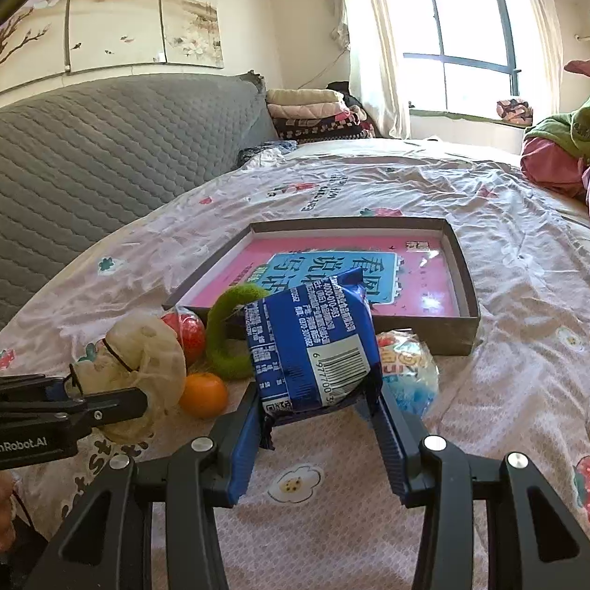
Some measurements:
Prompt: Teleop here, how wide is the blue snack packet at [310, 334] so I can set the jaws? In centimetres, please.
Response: 4.9 centimetres

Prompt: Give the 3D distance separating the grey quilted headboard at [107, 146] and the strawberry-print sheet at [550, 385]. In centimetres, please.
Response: 110.0 centimetres

